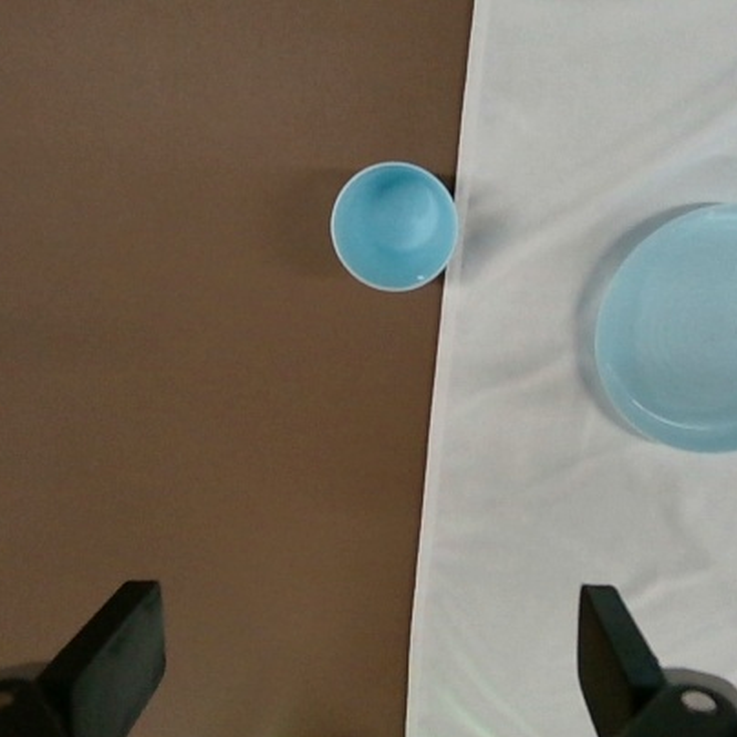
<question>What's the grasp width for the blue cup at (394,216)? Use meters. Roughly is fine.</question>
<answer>The width across the blue cup at (394,216) works out to 0.08m.</answer>
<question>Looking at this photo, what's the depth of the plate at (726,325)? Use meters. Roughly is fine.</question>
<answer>The plate at (726,325) appears at a camera distance of 0.51m.</answer>
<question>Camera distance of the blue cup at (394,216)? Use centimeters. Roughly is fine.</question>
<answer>From where the picture was taken, the blue cup at (394,216) is about 47cm away.</answer>
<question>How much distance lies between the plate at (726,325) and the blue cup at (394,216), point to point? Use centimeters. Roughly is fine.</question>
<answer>Between the plate at (726,325) and the blue cup at (394,216), the distance is 25cm.</answer>
